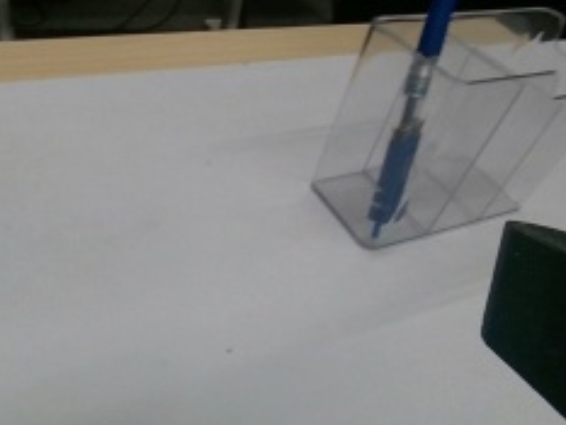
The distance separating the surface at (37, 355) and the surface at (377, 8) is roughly 1344 mm.
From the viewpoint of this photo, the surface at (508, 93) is 247 mm away.
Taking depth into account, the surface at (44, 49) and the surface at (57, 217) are 217 mm apart.
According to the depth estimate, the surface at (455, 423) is 226 mm from the camera.
